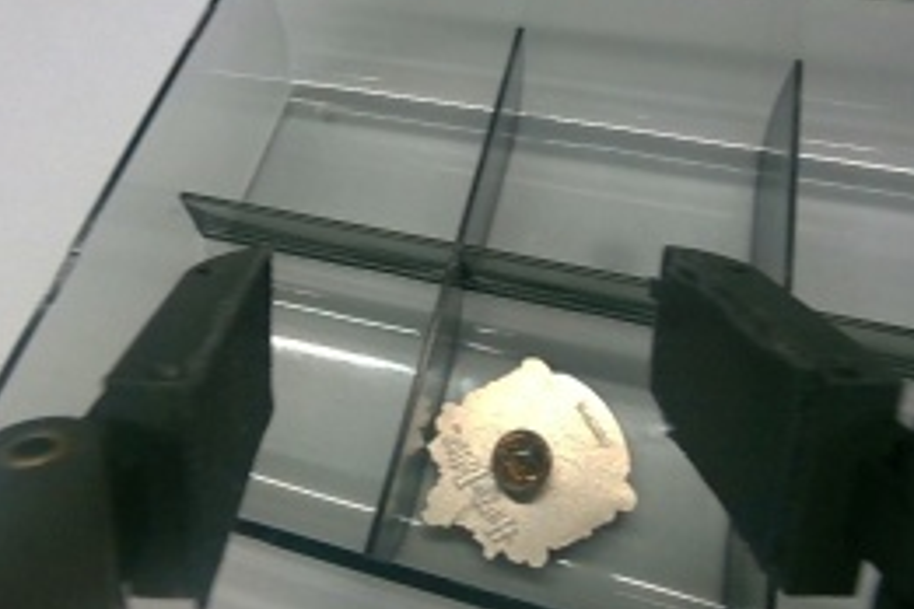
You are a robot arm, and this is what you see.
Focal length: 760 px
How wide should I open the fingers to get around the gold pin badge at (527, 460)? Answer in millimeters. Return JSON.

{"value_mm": 39}

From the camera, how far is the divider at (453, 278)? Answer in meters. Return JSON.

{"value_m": 0.151}

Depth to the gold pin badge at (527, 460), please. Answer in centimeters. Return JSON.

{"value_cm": 14.0}

